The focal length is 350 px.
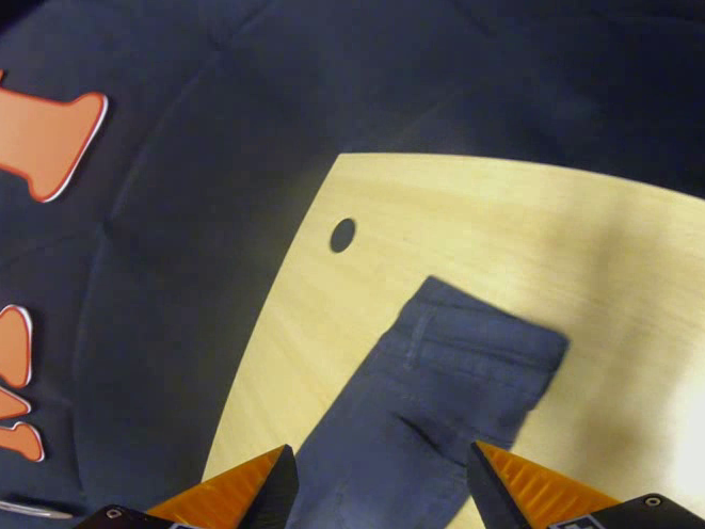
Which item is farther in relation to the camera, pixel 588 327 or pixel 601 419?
pixel 588 327

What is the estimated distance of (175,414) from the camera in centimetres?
51.4

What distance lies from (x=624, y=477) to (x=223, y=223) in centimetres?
57.5

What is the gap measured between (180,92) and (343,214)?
13.15 inches

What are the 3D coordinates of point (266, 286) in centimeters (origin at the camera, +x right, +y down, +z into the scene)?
(-15.2, 4.1, 58.6)

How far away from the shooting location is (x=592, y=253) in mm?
204

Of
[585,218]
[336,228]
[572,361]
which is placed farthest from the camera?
[336,228]

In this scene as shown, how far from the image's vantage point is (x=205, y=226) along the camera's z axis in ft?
1.59

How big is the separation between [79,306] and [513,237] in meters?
0.55

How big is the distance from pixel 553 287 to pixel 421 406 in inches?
6.02

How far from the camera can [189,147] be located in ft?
1.42

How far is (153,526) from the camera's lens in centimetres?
5.3

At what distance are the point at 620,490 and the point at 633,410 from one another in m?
0.06

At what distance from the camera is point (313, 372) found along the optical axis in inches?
16.07

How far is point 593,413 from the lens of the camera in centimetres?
15.6

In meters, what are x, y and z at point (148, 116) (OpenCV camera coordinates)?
(-0.286, -0.247, 0.378)

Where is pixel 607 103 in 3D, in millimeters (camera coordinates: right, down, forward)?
(500, -398, 476)

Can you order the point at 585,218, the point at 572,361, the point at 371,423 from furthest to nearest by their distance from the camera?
1. the point at 371,423
2. the point at 585,218
3. the point at 572,361

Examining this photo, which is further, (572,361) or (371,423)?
(371,423)

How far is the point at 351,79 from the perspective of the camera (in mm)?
514

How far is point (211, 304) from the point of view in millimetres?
524

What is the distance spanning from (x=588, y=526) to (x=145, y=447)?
706 mm

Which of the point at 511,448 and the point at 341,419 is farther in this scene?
the point at 341,419
